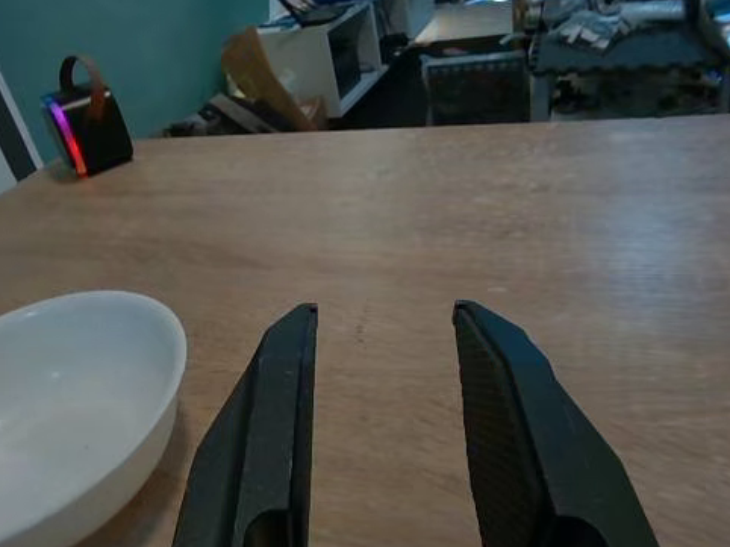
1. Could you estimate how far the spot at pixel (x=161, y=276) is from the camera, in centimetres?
39.0 cm
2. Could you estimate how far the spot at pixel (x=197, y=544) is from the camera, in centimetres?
6.4 cm
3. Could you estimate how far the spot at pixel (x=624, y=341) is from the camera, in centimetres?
27.0 cm
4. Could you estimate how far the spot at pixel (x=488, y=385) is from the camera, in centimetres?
8.8 cm
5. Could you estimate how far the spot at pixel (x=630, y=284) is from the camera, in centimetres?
30.1 cm
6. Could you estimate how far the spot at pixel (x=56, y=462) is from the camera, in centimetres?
25.6 cm
